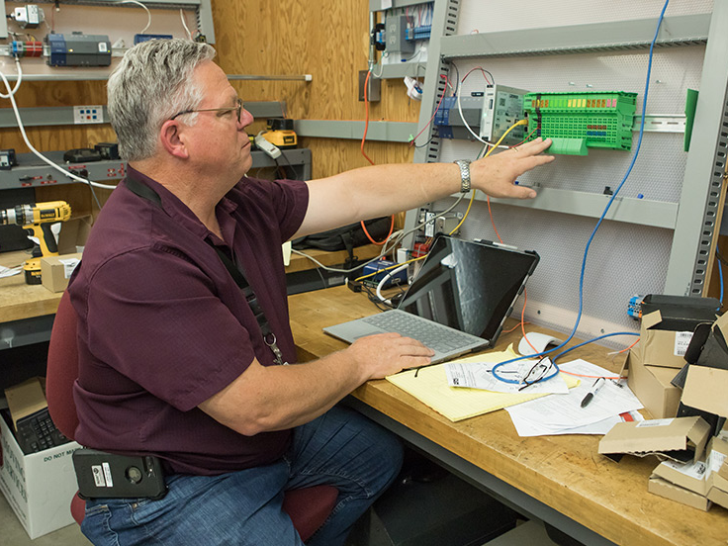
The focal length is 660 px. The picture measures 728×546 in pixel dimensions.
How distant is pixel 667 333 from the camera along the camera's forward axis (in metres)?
1.21

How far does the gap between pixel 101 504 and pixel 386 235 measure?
151 centimetres

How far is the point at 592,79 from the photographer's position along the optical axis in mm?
1591

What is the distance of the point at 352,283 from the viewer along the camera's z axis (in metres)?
2.09

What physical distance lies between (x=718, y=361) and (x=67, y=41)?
2470 mm

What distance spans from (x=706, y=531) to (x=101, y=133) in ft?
9.06

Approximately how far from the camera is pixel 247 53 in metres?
3.25

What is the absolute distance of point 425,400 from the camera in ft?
4.22

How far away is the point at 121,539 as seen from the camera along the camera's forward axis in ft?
4.35

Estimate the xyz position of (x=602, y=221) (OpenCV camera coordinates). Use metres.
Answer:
(0.59, -0.13, 1.61)

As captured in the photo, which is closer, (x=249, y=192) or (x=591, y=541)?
(x=591, y=541)

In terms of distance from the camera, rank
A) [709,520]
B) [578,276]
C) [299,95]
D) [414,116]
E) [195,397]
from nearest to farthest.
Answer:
[709,520], [195,397], [578,276], [414,116], [299,95]

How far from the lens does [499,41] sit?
175 cm

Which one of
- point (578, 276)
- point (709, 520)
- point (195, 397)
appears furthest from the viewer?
point (578, 276)

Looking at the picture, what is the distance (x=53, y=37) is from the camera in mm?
2509

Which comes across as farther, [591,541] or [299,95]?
[299,95]

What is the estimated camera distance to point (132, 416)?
4.28ft

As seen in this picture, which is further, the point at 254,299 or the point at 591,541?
the point at 254,299

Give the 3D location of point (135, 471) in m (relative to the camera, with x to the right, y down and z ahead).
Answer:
(-0.45, 0.39, 1.30)

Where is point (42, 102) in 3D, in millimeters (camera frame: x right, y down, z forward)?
(-1336, -708, 2764)

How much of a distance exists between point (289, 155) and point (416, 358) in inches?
67.8

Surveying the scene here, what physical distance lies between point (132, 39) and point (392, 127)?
117 centimetres

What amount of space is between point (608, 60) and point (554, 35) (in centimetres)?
15
